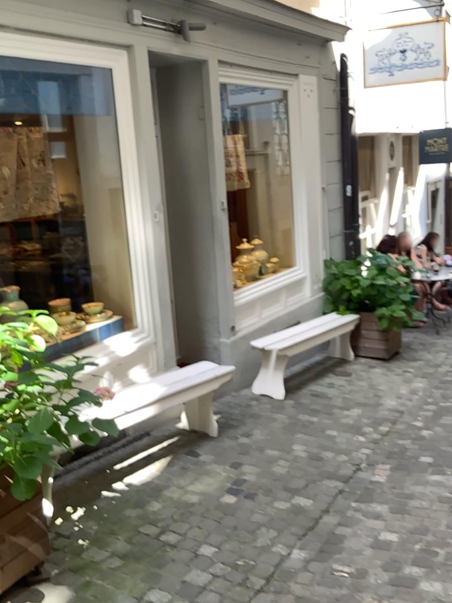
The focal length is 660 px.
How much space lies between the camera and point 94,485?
12.4ft

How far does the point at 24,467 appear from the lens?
7.22ft

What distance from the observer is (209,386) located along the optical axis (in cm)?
427

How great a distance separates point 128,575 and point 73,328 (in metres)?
1.85

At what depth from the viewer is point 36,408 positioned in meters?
2.48

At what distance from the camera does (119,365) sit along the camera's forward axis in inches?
171

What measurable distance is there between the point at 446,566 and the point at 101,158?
325cm

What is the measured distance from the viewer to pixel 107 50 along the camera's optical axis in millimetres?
4164

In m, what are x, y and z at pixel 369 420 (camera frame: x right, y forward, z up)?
(1.05, 4.93, -0.87)

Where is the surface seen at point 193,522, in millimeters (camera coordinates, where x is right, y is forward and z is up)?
(-162, 3348, -1099)

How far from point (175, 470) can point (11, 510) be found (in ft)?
4.87

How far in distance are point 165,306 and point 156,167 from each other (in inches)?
39.3

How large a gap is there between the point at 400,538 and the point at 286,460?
110 cm

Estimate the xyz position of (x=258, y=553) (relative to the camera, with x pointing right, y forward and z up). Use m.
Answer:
(0.15, 3.06, -1.14)

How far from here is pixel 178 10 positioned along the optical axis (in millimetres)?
4674

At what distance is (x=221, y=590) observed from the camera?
109 inches

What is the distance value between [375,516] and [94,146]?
2.98 metres

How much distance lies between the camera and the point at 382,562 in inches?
117
